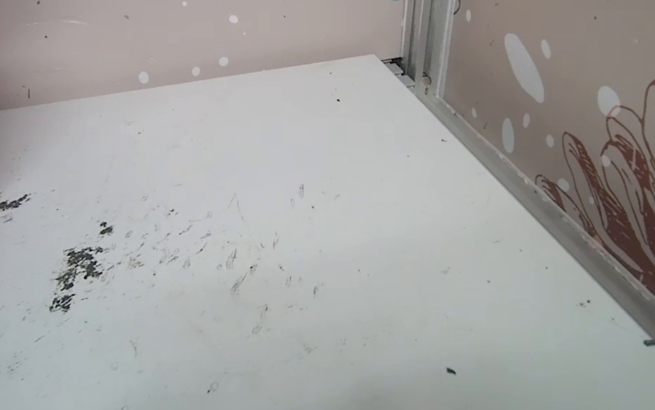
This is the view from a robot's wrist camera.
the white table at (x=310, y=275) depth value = 27.7 cm
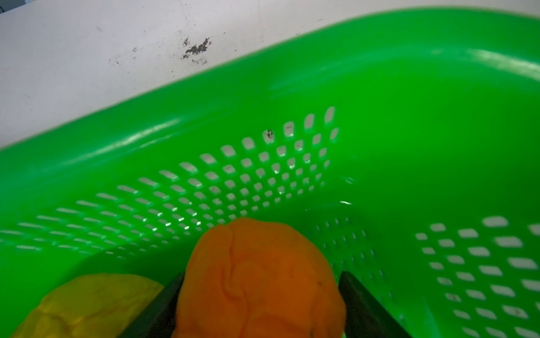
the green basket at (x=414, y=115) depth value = 6.8 cm
